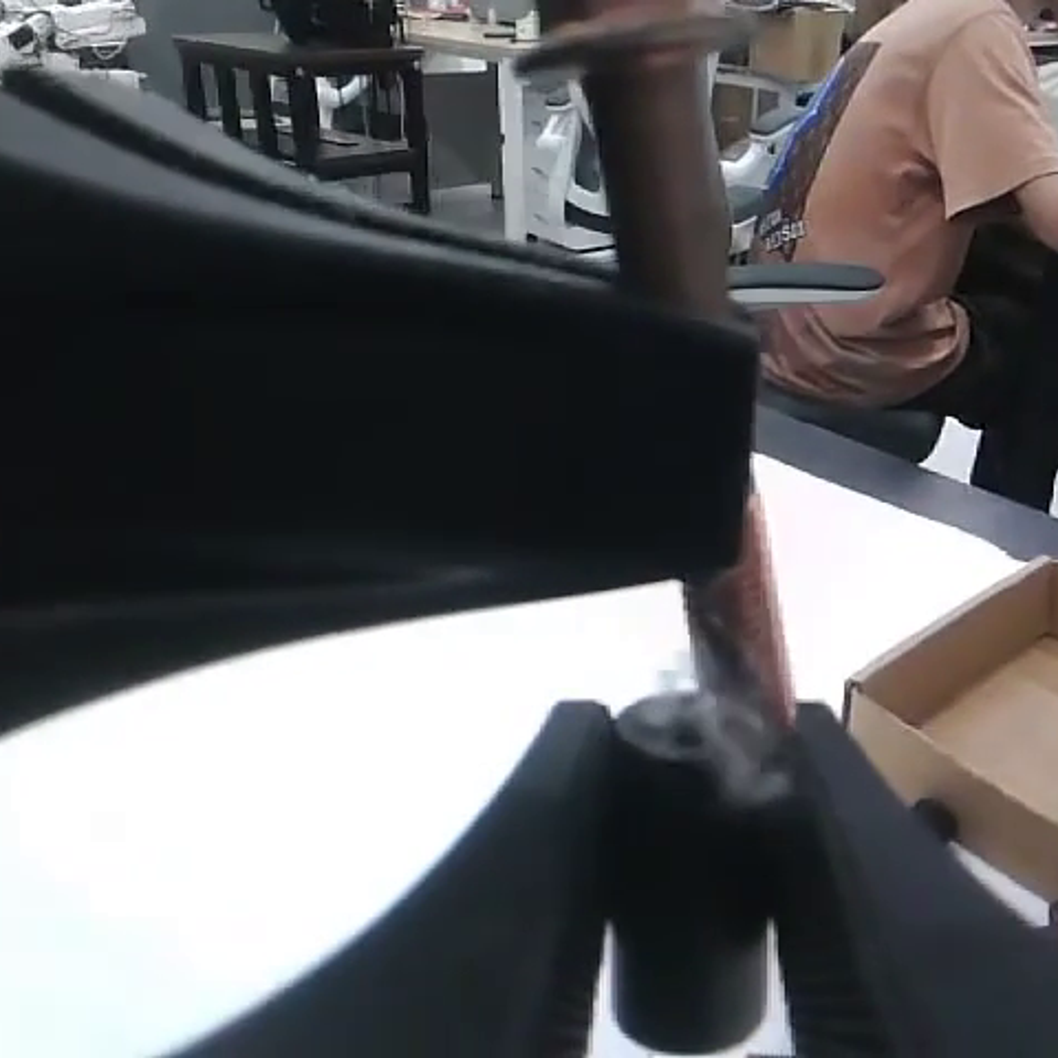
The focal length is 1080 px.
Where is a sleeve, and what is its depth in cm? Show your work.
Pixel: (990, 133)
Edges: (927, 131), (1038, 90)
Span in pixels = sqrt((1038 - 927)^2 + (131 - 90)^2) = 118 px
Real span: about 14.0 cm
Distance from the camera = focal length * real span / span in pixels = 1080 * 14.0 / 118 = 128.1 cm
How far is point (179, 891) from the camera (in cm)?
36.4
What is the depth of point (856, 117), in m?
1.446
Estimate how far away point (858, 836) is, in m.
0.087
